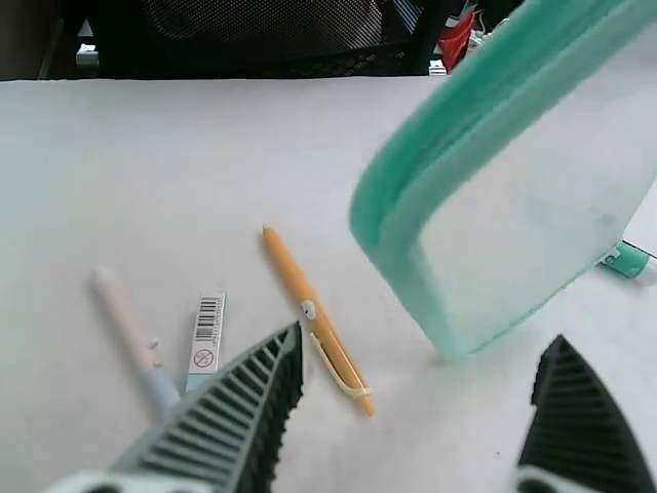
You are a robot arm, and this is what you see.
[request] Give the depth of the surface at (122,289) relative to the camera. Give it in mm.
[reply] Roughly 280 mm from the viewpoint.
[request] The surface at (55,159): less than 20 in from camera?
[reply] Yes
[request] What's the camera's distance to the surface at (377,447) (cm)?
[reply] About 23 cm from the camera.
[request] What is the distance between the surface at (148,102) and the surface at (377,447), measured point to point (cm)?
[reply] Just about 32 cm.
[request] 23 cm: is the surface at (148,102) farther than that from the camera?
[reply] Yes
